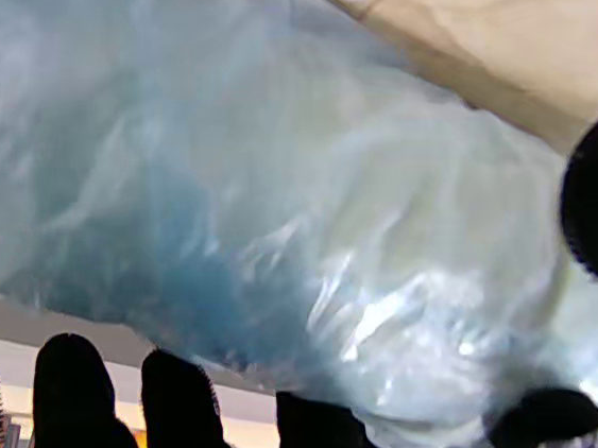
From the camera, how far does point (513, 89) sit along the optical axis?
0.537 feet

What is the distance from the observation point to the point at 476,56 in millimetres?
152

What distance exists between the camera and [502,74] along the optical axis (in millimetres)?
158

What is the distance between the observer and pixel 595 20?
13.6cm

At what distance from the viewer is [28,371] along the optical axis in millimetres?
427

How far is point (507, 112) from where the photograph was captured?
17.4 cm
